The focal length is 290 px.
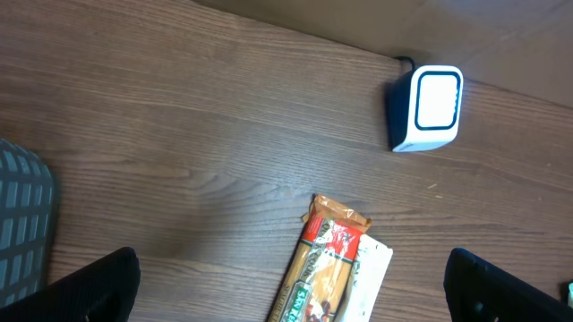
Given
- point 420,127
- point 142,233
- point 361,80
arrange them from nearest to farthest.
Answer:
point 142,233 → point 420,127 → point 361,80

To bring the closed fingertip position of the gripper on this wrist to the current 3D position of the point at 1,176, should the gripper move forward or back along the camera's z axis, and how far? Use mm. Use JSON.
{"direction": "forward", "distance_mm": 152}

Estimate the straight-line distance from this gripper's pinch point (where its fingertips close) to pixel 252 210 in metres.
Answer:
0.339

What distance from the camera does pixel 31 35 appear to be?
0.398 m

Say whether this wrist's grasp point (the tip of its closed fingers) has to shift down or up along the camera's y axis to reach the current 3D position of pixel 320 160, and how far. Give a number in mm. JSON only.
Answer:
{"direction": "up", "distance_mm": 36}

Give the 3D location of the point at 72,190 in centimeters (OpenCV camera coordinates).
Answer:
(-28.7, 3.7, 38.4)

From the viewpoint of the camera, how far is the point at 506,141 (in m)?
0.540

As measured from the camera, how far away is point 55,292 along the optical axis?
2.64 inches

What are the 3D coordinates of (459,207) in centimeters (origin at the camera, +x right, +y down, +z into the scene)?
(29.8, 7.8, 50.1)

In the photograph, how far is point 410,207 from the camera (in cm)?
48.1

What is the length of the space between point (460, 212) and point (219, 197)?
1.335 feet

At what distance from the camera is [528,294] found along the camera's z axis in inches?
2.41

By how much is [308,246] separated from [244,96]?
0.801 feet

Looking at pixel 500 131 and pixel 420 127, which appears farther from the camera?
pixel 500 131

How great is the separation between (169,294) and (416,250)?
38.2 centimetres

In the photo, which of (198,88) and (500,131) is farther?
(500,131)

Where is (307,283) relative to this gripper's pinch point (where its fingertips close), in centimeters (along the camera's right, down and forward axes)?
(2.8, 13.4, 30.6)

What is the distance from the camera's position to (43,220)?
327 millimetres

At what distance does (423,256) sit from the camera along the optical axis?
47.5 centimetres

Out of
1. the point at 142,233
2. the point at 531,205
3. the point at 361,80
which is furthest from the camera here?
the point at 531,205

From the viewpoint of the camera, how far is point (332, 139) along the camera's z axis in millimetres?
469

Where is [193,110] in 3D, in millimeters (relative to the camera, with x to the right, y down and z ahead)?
(-140, -77, 429)

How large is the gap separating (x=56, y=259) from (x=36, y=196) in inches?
4.38

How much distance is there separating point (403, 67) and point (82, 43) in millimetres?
508

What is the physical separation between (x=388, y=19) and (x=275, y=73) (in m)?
0.185

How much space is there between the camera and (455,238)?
1.613 ft
